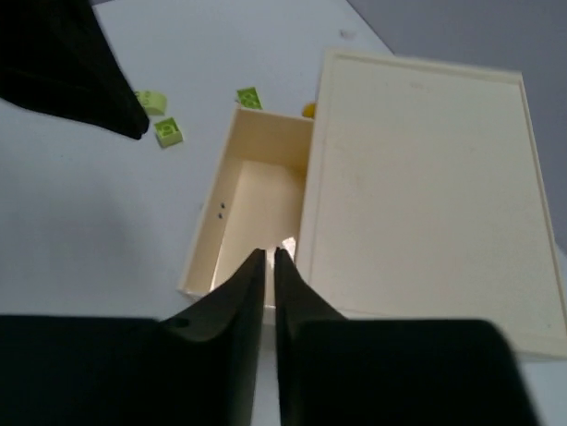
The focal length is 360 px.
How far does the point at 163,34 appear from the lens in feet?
2.141

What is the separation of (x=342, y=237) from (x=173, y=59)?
53.3 cm

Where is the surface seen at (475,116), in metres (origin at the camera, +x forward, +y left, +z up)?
(0.286, -0.153, 0.076)

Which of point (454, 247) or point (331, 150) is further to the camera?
point (331, 150)

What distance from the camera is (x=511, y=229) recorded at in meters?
0.243

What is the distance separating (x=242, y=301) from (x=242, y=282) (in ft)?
0.051

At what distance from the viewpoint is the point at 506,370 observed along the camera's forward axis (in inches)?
1.22

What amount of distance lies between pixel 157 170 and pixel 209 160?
0.076 metres

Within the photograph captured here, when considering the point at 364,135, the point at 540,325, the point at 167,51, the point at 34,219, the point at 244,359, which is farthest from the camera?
the point at 167,51

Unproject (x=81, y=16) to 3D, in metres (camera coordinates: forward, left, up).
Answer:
(0.198, 0.111, 0.108)

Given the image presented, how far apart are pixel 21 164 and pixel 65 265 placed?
0.599 ft

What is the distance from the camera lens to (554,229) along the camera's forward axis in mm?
494

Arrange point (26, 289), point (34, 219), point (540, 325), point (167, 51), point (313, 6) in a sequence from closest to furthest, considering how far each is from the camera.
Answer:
point (540, 325) → point (26, 289) → point (34, 219) → point (167, 51) → point (313, 6)

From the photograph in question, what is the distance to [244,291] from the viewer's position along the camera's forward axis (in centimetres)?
9.9

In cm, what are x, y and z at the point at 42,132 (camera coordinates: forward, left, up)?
(54.7, 36.7, 12.2)

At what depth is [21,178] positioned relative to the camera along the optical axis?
51.1 cm

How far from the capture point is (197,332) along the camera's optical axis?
70mm

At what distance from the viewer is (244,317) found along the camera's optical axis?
0.273ft

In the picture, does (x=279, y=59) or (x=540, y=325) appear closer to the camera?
(x=540, y=325)

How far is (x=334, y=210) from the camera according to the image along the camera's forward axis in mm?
243

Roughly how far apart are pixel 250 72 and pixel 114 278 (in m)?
0.395

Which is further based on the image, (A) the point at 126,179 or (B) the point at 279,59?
(B) the point at 279,59

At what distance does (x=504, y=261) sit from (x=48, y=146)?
23.42 inches
